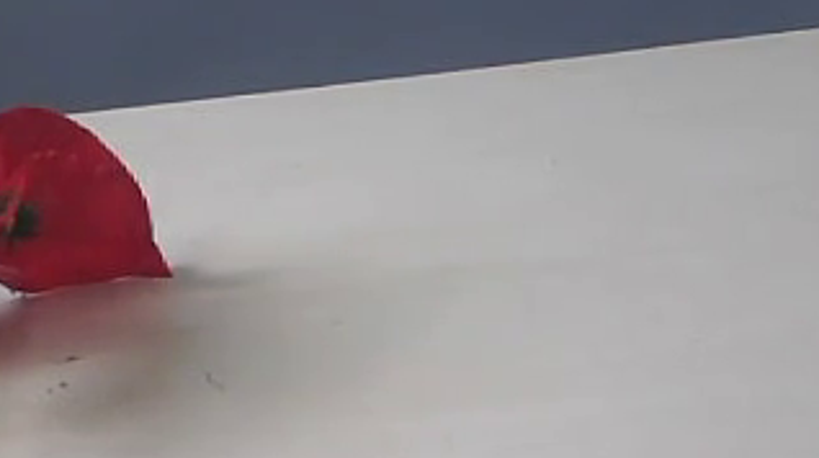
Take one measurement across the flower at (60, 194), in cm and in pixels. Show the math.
True size ≈ 7.6 cm
Edge pixels: (48, 108), (73, 284)
Apparent size = sqrt((73 - 48)^2 + (284 - 108)^2) = 178 px
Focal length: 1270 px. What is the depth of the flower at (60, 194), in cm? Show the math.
Distance from the camera = focal length * true size / apparent size = 1270 * 7.6 / 178 = 54.2 cm
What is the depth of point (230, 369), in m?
0.500
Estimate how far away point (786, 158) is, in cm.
60.3
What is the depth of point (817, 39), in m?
0.717
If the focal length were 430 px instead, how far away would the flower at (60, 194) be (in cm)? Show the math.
Distance from the camera = focal length * true size / apparent size = 430 * 7.6 / 178 = 18.4 cm
